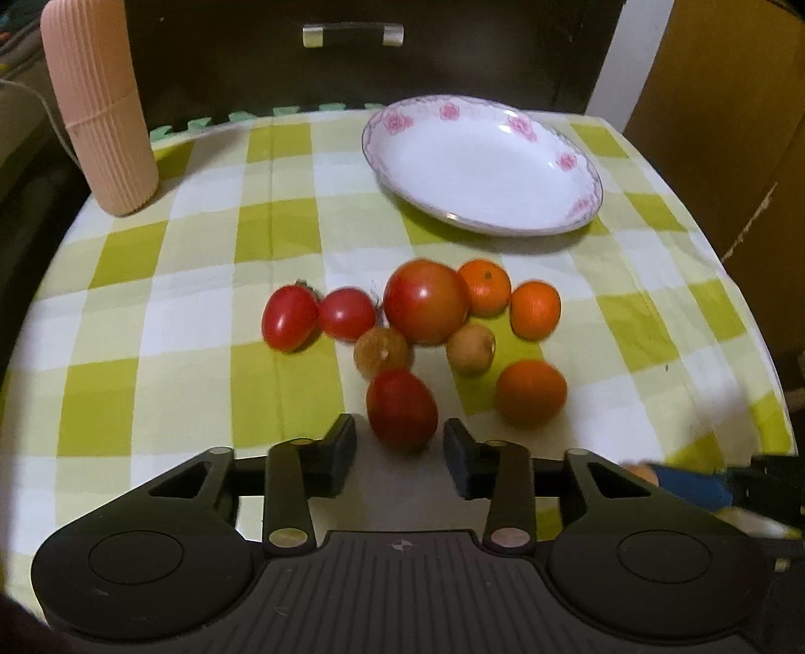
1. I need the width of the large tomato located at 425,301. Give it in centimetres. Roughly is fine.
My estimate is 4 cm.
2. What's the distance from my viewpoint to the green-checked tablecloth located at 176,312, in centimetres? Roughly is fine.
The camera is 19 cm from the green-checked tablecloth located at 176,312.
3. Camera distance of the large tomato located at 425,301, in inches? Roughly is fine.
Close to 7 in.
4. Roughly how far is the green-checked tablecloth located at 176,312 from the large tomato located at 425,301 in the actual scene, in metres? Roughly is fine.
Around 0.14 m, point to point.
